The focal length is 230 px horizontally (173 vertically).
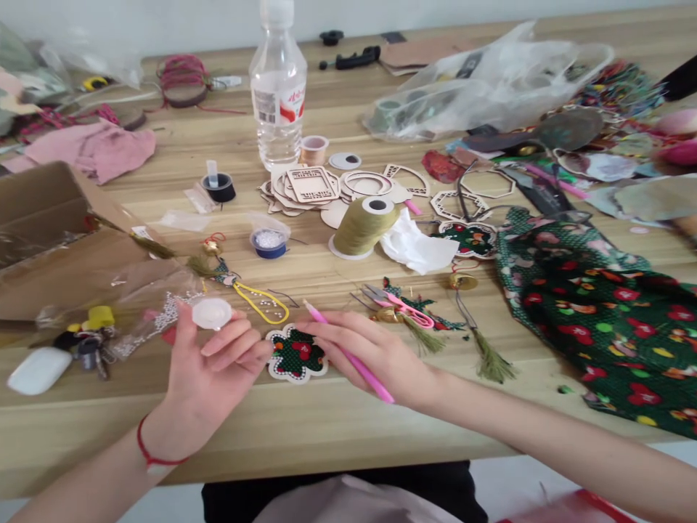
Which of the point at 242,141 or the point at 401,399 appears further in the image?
the point at 242,141

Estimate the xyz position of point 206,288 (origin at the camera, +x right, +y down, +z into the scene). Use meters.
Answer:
(-0.185, 0.049, 0.264)

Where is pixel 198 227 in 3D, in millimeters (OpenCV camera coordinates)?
(-229, -73, 306)

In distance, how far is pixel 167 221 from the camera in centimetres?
29.6

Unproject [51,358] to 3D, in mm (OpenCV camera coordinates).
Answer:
(-339, 153, 173)

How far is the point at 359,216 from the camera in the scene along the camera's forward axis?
24.8 cm

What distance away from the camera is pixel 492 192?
45.2cm

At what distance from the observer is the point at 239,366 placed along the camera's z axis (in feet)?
0.615

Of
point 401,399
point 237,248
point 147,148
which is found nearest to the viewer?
point 401,399

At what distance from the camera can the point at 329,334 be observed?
0.624 feet

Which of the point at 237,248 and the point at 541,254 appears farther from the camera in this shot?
the point at 541,254

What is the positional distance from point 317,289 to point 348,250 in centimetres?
8.0

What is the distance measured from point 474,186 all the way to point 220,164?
17.21 inches

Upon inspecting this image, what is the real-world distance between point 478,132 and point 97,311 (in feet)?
2.458

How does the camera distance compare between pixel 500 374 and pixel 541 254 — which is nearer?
pixel 500 374

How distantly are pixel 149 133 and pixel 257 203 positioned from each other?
29.4 centimetres

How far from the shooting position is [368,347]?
191mm

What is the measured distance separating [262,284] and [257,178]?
25.4cm

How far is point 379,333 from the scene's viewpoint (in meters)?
0.212

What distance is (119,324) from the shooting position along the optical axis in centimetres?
21.4

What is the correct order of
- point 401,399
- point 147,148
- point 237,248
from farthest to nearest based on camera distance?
point 147,148 > point 237,248 > point 401,399

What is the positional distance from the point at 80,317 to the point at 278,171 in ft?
1.276

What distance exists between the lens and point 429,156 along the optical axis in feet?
1.543
